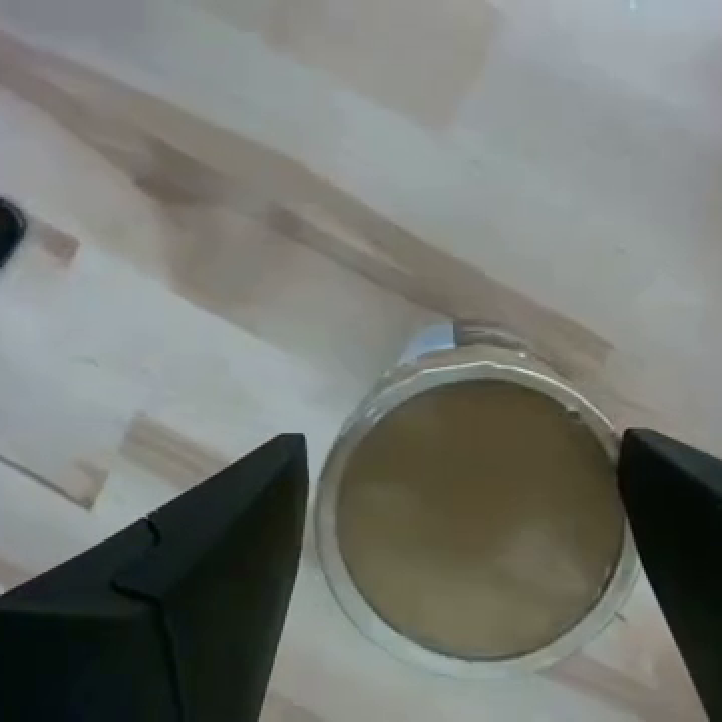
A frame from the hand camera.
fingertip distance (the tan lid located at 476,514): 0.4 in
